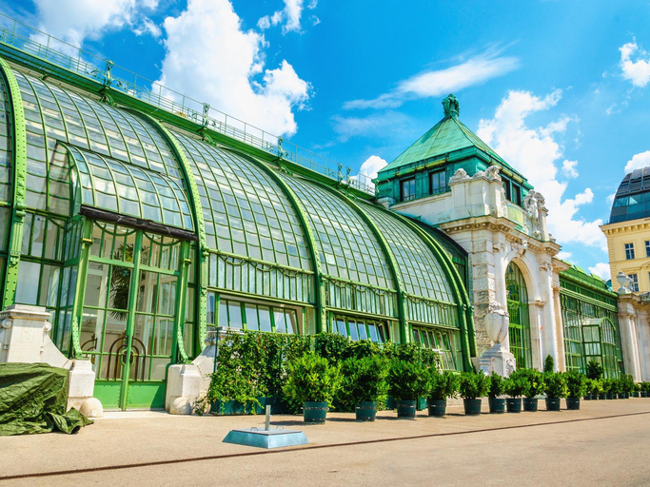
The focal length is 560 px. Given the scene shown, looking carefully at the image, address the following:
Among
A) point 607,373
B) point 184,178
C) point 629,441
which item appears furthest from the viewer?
point 607,373

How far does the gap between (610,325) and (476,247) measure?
2896cm

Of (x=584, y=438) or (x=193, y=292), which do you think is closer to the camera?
(x=584, y=438)

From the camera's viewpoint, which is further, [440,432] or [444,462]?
[440,432]

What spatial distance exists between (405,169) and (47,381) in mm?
38512

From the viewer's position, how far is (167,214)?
21098mm

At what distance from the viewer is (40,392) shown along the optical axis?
42.4 feet

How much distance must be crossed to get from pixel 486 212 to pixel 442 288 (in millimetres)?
8073

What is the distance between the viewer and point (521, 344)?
1729 inches

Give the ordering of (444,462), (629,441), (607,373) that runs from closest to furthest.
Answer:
(444,462) < (629,441) < (607,373)

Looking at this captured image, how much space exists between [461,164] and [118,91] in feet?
87.9

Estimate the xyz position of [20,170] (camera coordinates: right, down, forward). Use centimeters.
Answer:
(-985, -236, 1831)

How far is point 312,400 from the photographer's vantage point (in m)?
17.6

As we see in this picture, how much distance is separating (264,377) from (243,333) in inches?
71.3

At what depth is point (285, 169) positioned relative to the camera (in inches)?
1430

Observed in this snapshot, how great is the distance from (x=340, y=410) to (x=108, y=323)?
917 cm

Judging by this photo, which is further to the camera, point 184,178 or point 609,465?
point 184,178

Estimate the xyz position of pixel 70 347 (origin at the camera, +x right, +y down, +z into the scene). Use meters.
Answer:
(-7.47, 3.06, 16.62)

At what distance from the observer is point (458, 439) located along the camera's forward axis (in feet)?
47.5

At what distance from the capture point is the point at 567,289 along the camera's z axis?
52999 millimetres

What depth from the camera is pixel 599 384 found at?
34.6 meters

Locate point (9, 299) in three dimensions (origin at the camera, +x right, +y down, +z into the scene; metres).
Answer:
(-9.33, 1.65, 16.76)

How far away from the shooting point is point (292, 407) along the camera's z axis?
20.2 m
